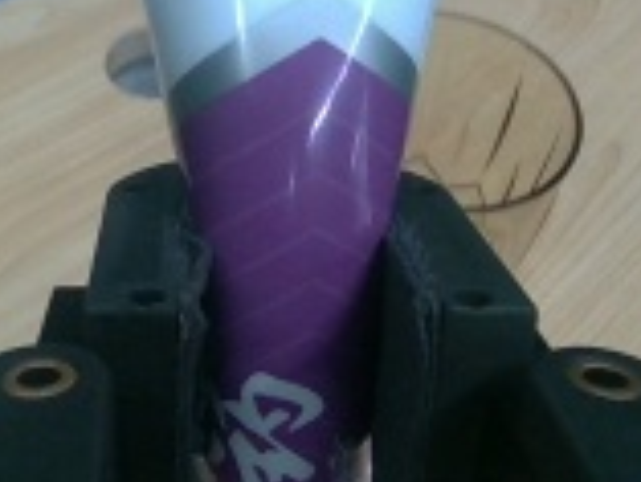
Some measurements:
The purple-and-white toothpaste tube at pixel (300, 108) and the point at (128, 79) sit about 31.8 cm from each other.
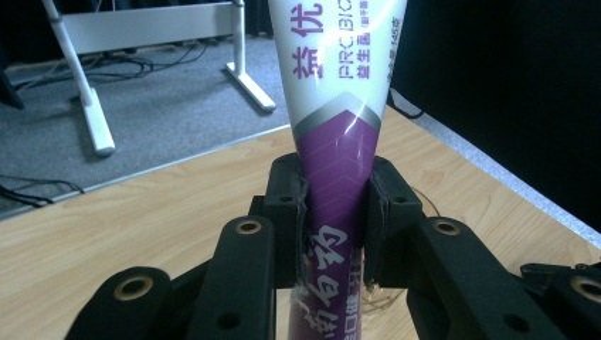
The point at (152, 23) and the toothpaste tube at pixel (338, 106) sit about 157.1 cm from each other.
